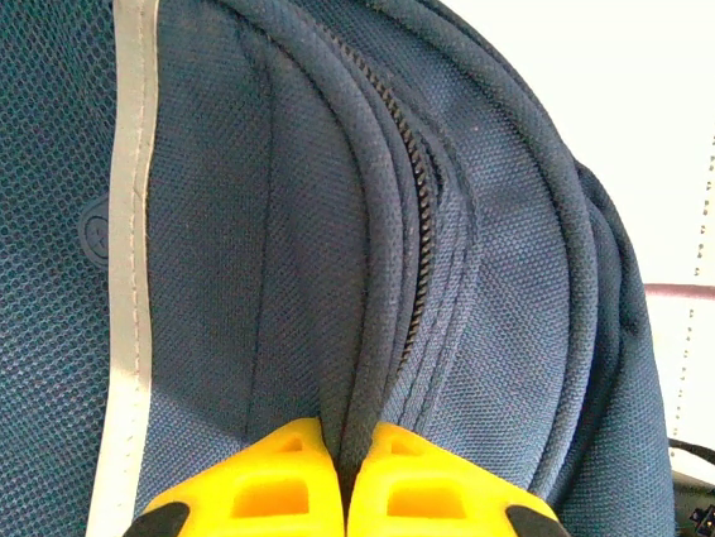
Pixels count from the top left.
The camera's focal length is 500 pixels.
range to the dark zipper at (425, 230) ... 80 mm
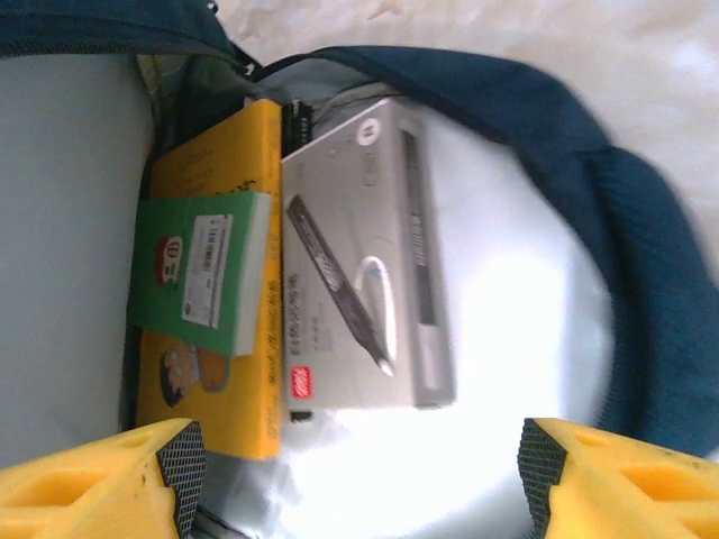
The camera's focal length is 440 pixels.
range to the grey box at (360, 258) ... 221 mm
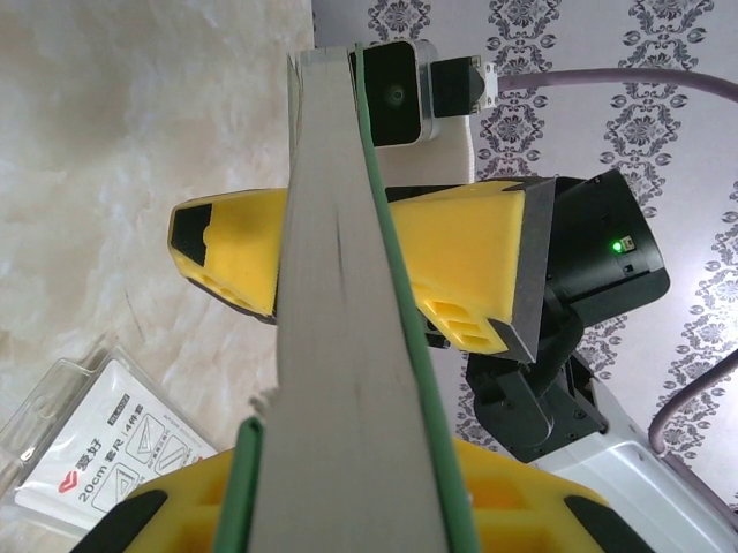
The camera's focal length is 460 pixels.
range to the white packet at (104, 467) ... 253 mm
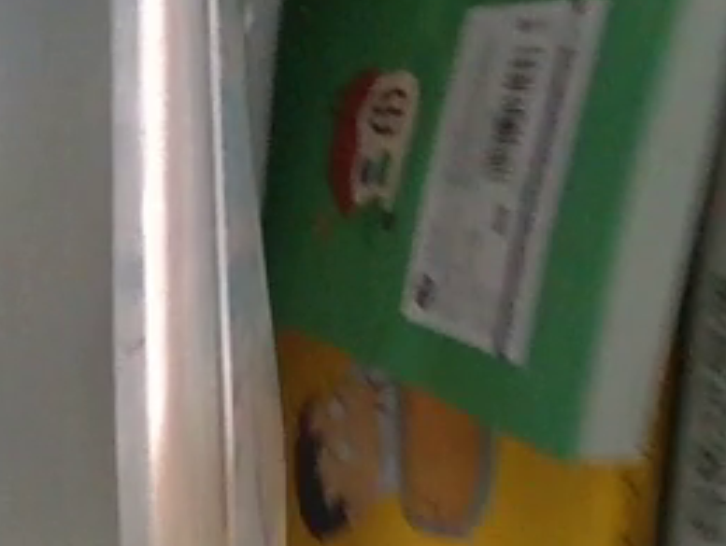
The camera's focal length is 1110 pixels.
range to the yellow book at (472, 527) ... 219 mm
